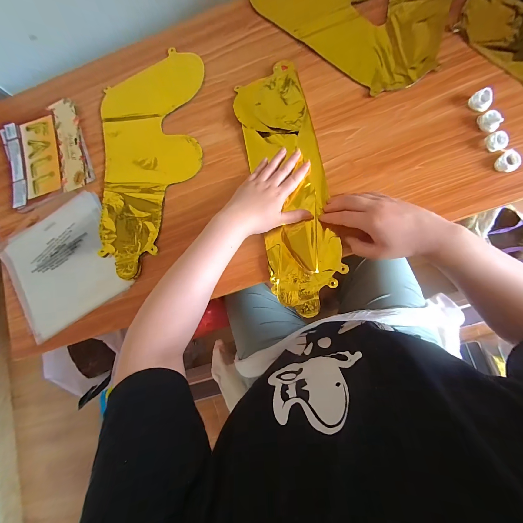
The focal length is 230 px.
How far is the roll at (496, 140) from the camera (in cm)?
34.6
